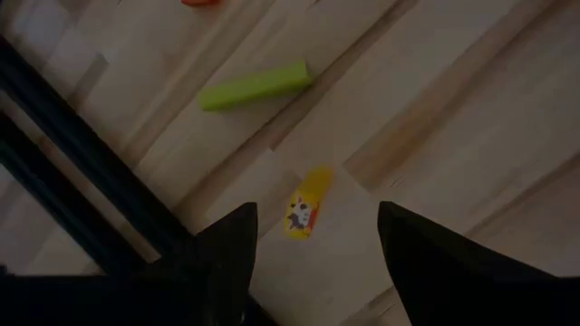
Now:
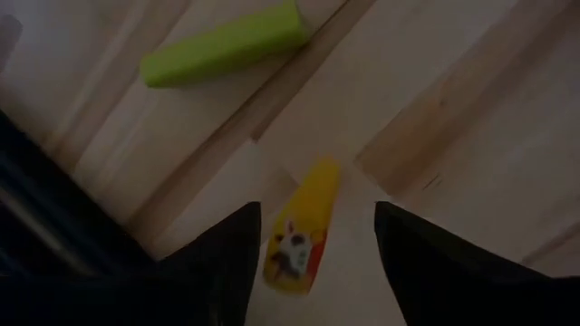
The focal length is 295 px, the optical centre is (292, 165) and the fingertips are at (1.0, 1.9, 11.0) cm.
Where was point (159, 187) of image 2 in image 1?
[200, 182]
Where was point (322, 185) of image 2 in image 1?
[318, 180]
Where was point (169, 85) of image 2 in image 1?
[216, 110]
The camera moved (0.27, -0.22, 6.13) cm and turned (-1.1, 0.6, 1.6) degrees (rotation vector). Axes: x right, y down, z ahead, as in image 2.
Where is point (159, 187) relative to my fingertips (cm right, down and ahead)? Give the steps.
Match in image 1: (200, 182)
Lens distortion: small
Without the rotation = (200, 182) rotated by (1.1, -0.6, -1.6) degrees = (197, 179)
Disparity in x = 197 − 159 = 38 px
Pixels from centre = 197 − 292 = -95 px
Depth = (focal length × move right − pixels from centre × move ahead) / disparity = (295 × 0.27 − (-95) × 6.13) / 38 = (79.65 − (-582.35)) / 38 = 662 / 38 = 17.4 cm
Right of the camera = (x − centre x) × depth / focal length = (159 − 292) × 17.4 / 295 = -7.8 cm
Down from the camera = (y − centre y) × depth / focal length = (187 − 165) × 17.4 / 295 = 1.3 cm
From the fingertips = (right, down, depth) − fingertips = (-7.8, 1.3, 17.4) − (1.0, 1.9, 11.0) = (-8.8, -0.6, 6.4) cm
If I closed now, would that point be between the fingertips? no
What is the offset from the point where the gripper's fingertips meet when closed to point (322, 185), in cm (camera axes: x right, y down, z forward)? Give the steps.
Match in image 1: (318, 180)
Lens distortion: small
Without the rotation = (318, 180) rotated by (1.1, -0.6, -1.6) degrees = (315, 174)
Disparity in y = 174 − 185 = -11 px
Pixels from centre = 174 − 165 = 9 px
Depth = (focal length × move down − pixels from centre × move ahead) / disparity = (295 × (-0.22) − 9 × 6.13) / (-11) = (-64.9 − 55.17) / (-11) = -120.07 / (-11) = 10.9 cm
Right of the camera = (x − centre x) × depth / focal length = (322 − 292) × 10.9 / 295 = 1.1 cm
Down from the camera = (y − centre y) × depth / focal length = (185 − 165) × 10.9 / 295 = 0.7 cm
From the fingertips = (right, down, depth) − fingertips = (1.1, 0.7, 10.9) − (1.0, 1.9, 11.0) = (0.1, -1.2, -0.1) cm
If I closed now, would that point be between the fingertips? maybe
